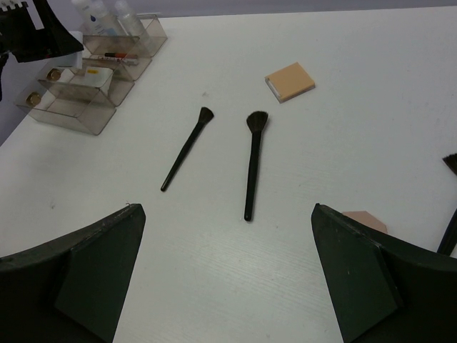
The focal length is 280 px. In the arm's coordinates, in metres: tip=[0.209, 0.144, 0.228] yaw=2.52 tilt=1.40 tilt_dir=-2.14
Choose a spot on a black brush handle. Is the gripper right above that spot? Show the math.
Black brush handle: pixel (448, 243)
Where the gripper would land: (281, 282)
Gap right in the picture ≈ 0.187 m
Gap up in the picture ≈ 0.032 m
Picture right, in the arm's axes = (cos(yaw), sin(yaw)) = (cos(2.52), sin(2.52)) = (-0.813, 0.582)
Picture up, in the arm's axes = (-sin(yaw), cos(yaw)) = (-0.582, -0.813)
Move = gap right * picture right + gap up * picture up = 0.187 * (-0.813, 0.582) + 0.032 * (-0.582, -0.813) = (-0.171, 0.083) m
New position = tip + move = (0.209, 0.144) + (-0.171, 0.083) = (0.038, 0.227) m
Distance to move = sqrt((-0.171)^2 + 0.083^2) = 0.190 m
Lined up (within 0.02 m)? 0.190 >= 0.02, so no
